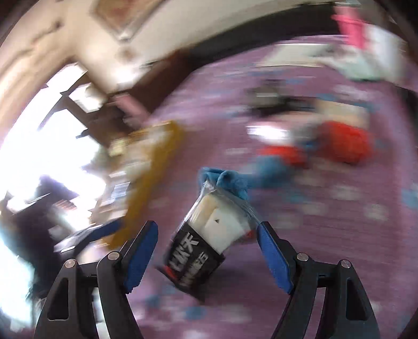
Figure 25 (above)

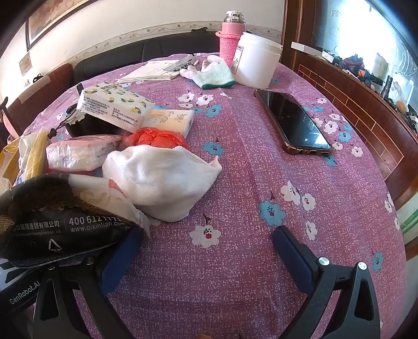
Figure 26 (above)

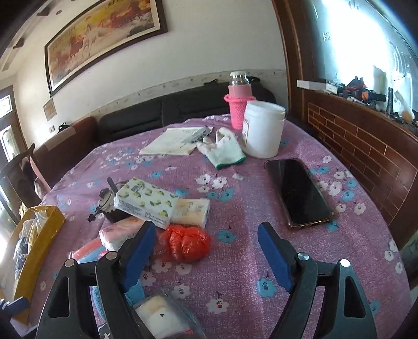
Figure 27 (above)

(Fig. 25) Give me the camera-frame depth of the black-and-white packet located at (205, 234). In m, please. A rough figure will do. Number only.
0.12
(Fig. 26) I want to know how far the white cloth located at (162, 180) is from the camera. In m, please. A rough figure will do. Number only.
0.10
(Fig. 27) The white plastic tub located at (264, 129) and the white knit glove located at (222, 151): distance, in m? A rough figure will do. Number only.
0.10
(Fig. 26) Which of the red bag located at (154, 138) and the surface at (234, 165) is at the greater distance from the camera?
surface at (234, 165)
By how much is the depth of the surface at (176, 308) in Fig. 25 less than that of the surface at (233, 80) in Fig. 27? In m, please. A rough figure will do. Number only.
0.26
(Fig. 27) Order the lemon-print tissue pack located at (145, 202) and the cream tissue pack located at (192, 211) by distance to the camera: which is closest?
lemon-print tissue pack
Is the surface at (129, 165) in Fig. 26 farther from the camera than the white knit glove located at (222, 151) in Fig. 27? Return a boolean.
false
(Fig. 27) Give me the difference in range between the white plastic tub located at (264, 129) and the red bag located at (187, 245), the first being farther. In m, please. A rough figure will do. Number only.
0.12
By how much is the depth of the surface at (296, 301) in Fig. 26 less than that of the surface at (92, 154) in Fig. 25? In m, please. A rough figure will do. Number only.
2.51
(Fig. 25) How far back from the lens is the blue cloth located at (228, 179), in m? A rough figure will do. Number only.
0.14
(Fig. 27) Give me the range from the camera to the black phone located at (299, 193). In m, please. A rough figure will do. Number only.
0.22
